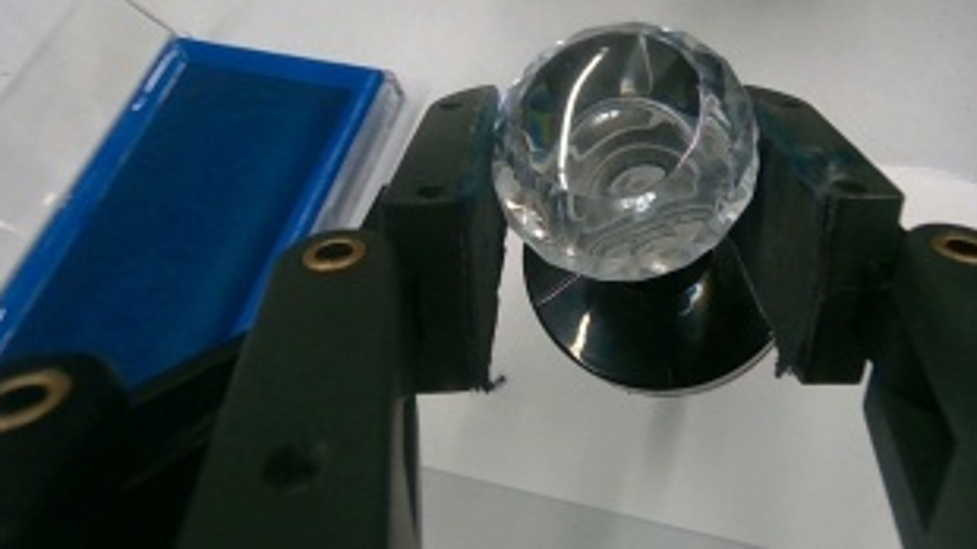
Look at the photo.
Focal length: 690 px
The real width of the faceted crystal knob at <606, 209> is roughly 0.04 metres.
Seen from the camera, the faceted crystal knob at <606, 209> lies at a depth of 0.09 metres.
